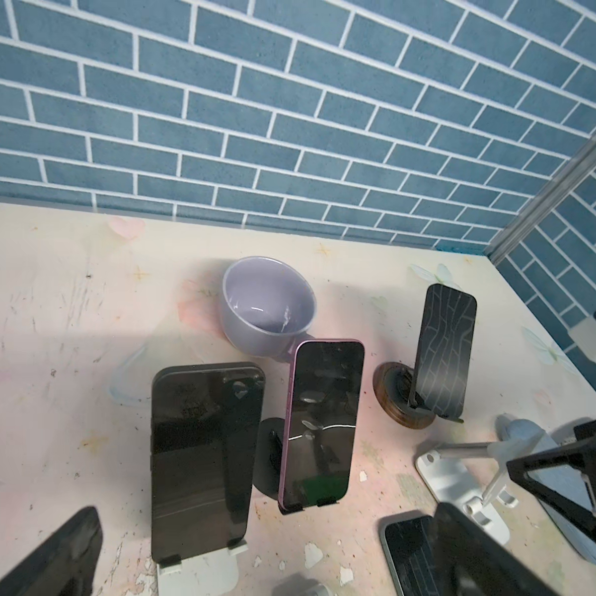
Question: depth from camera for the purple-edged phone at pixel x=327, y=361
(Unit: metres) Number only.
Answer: 0.287

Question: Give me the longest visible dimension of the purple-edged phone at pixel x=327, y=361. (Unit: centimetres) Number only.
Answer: 14.3

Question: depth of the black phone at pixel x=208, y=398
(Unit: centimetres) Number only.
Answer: 20.8

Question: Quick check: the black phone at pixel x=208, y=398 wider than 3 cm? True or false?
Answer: true

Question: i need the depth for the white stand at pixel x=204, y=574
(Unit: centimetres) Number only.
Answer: 28.3

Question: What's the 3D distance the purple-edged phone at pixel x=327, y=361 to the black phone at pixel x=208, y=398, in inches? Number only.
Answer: 4.7

